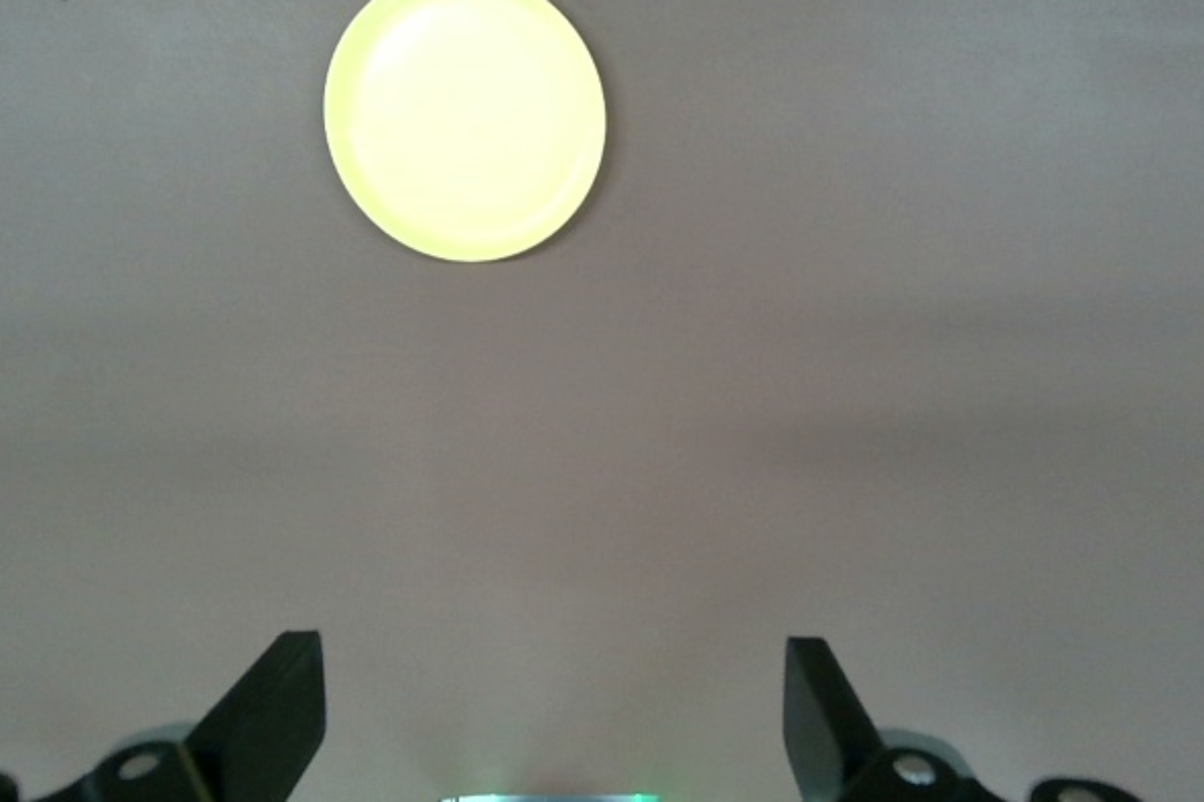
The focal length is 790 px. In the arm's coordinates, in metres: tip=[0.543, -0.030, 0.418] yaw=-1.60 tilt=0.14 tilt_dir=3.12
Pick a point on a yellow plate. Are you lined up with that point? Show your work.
Yellow plate: at (463, 112)
Spot straight below the gripper: (592, 304)
Offset right in the image: about -0.085 m
Offset up in the image: about 0.133 m
Image right, in the arm's axes = (cos(yaw), sin(yaw)) = (cos(-1.60), sin(-1.60)) = (-0.029, -1.000)
Image up, in the arm's axes = (-sin(yaw), cos(yaw)) = (1.000, -0.029)
Move = offset right * image right + offset up * image up = -0.085 * (-0.029, -1.000) + 0.133 * (1.000, -0.029) = (0.135, 0.081) m
Target = tip + move = (0.543, -0.030) + (0.135, 0.081) = (0.678, 0.051) m
Distance to move = sqrt(0.135^2 + 0.081^2) = 0.157 m
Lined up (within 0.02 m)? 0.157 >= 0.02, so no
